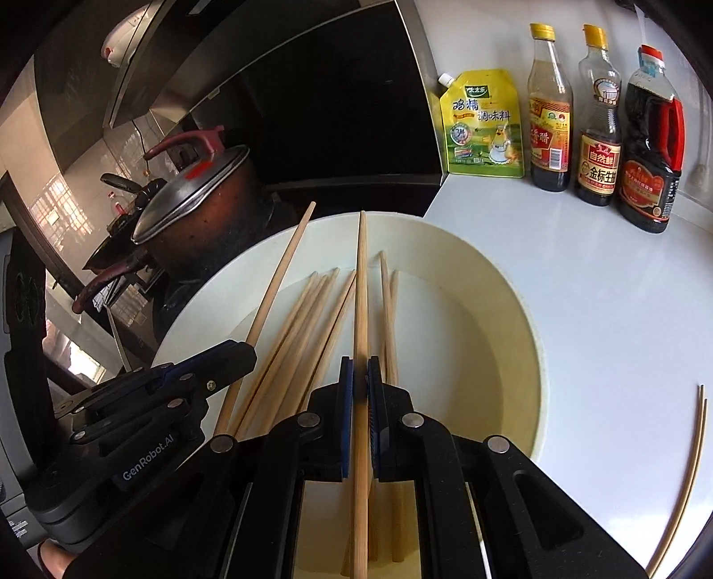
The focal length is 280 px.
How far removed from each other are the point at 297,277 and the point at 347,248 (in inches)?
2.49

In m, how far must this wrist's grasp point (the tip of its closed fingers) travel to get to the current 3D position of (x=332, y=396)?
0.037

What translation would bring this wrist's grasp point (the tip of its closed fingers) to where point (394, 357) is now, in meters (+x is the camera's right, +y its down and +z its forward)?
(0.025, 0.002, 0.063)

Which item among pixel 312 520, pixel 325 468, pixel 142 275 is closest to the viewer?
pixel 325 468

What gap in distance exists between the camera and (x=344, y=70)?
296 mm

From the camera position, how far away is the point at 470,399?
16.0 centimetres

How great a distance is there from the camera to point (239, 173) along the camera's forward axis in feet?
0.855

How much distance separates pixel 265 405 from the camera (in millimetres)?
197

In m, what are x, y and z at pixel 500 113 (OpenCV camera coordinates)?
(0.208, -0.280, 0.290)

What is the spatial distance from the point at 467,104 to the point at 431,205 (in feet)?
0.594

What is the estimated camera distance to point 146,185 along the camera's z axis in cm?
37.1

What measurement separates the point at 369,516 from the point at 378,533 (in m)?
0.012

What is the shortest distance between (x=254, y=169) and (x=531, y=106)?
1.217ft

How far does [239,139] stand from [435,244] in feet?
1.853

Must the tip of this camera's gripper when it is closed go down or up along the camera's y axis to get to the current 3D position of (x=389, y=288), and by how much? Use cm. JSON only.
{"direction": "up", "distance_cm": 5.0}

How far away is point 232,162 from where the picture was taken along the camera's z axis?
0.815 feet

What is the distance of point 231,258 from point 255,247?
6.1 centimetres

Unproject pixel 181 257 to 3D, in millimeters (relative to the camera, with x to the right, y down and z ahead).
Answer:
(-203, -53, 263)

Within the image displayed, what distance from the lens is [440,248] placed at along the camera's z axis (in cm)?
19.6

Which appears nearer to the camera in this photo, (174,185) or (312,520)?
(312,520)

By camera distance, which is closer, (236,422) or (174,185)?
(236,422)

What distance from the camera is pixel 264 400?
20.1 cm

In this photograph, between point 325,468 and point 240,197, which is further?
point 240,197

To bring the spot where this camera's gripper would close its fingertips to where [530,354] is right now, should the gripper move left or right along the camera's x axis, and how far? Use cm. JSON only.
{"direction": "right", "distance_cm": 8.4}

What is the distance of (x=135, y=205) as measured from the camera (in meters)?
0.370

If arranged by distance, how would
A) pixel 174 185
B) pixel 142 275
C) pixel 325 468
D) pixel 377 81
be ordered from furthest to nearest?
pixel 142 275 → pixel 377 81 → pixel 174 185 → pixel 325 468

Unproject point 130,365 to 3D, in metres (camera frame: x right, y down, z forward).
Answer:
(-0.410, 0.110, 0.357)
